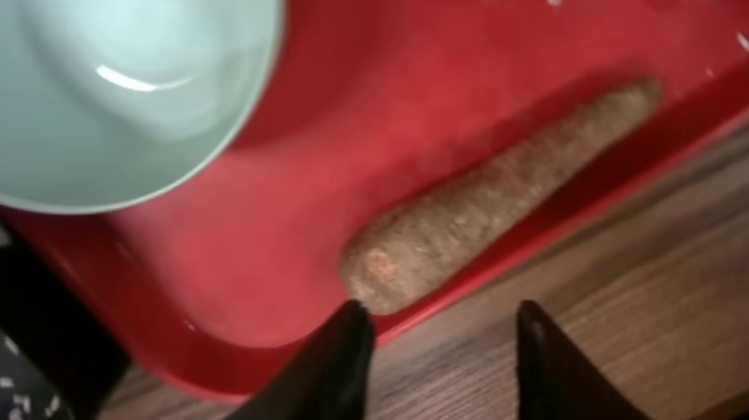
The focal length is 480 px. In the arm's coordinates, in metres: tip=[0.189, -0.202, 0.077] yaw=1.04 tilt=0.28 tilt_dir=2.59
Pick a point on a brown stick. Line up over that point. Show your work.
Brown stick: at (419, 243)
Spot straight below the gripper: (440, 231)
Error right in the image ~ -0.006 m
Error up in the image ~ -0.004 m
Image right, in the arm's axes = (cos(yaw), sin(yaw)) = (cos(1.04), sin(1.04)) = (0.506, 0.862)
Image up, in the arm's axes = (-sin(yaw), cos(yaw)) = (-0.862, 0.506)
Move = error right * image right + error up * image up = -0.006 * (0.506, 0.862) + (-0.004) * (-0.862, 0.506) = (0.000, -0.007) m
Goal = tip + move = (0.189, -0.202) + (0.000, -0.007) = (0.189, -0.209) m
Distance to move = sqrt(0.000**2 + (-0.007)**2) = 0.007 m
Already lined up (within 0.02 m)? 0.007 < 0.02, so yes
